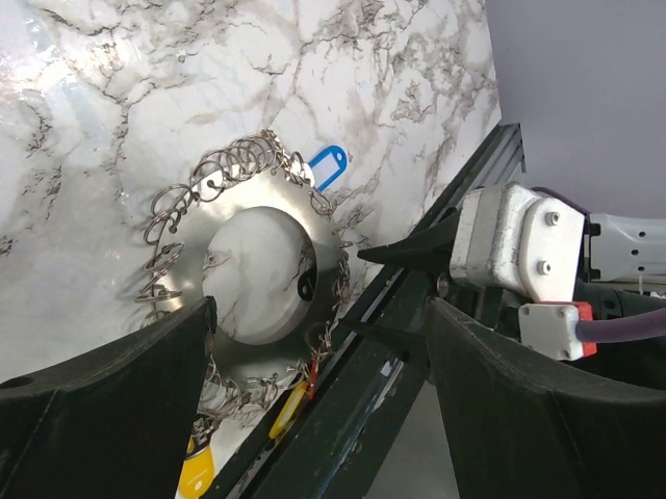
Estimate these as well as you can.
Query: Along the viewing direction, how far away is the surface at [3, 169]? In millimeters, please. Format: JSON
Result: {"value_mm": 159}
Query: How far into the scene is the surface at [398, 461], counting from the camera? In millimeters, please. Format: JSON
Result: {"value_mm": 417}
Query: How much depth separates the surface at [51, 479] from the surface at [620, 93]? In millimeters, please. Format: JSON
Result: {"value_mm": 525}
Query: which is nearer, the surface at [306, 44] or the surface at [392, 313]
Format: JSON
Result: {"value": "surface at [306, 44]"}
